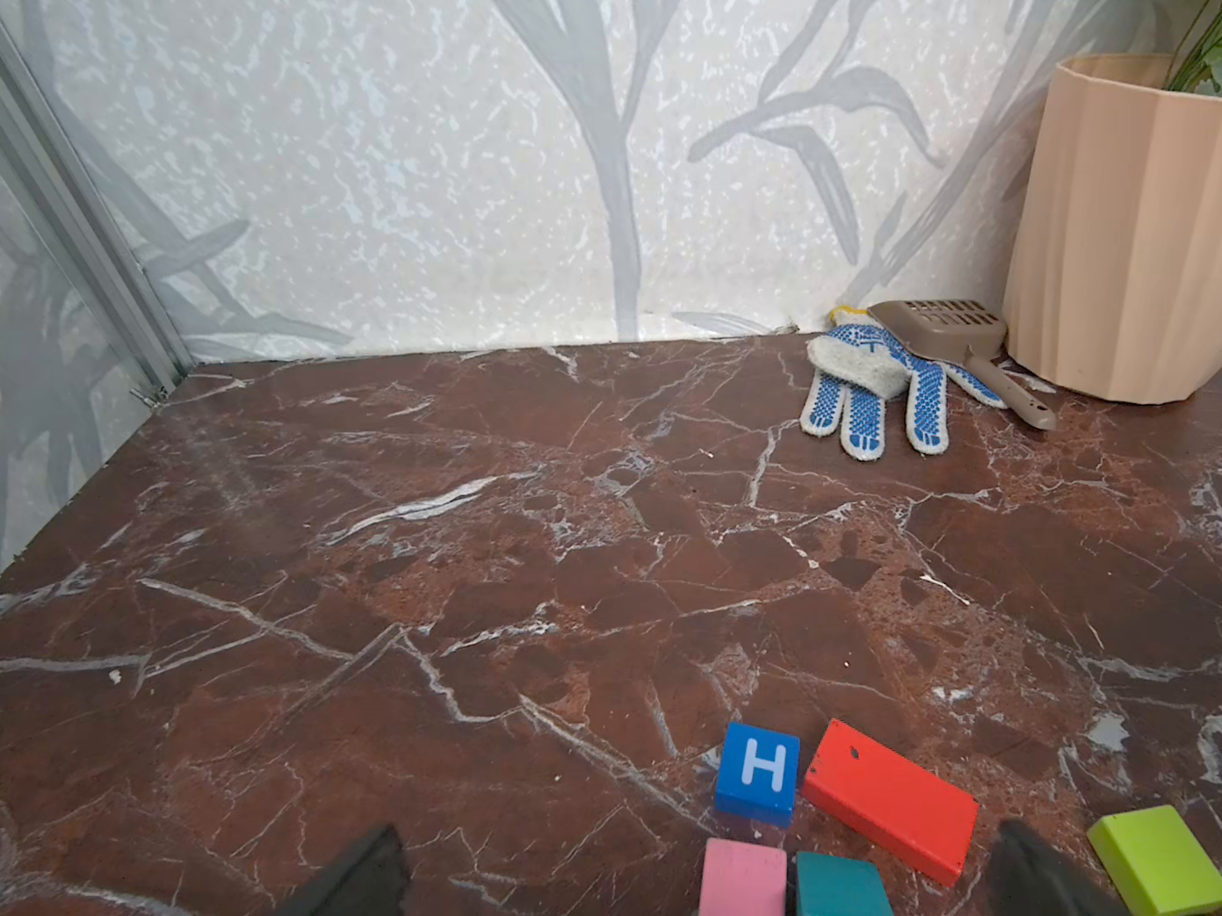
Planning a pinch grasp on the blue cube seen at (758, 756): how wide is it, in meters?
About 0.029 m.
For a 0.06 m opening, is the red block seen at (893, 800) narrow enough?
Yes.
